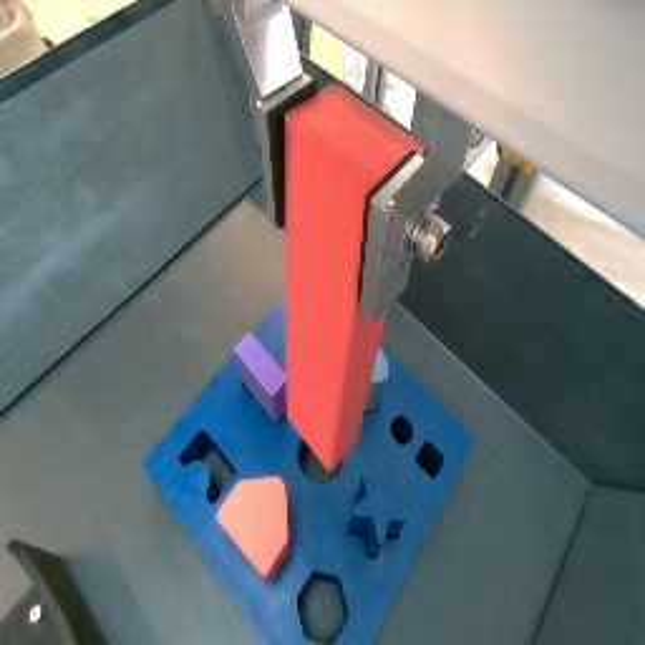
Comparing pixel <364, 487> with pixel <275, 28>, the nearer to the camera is pixel <275, 28>.
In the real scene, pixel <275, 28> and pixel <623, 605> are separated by 42.9 cm, point to point.
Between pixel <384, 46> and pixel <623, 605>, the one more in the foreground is pixel <384, 46>.
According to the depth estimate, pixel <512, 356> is 42.8 cm from the camera.
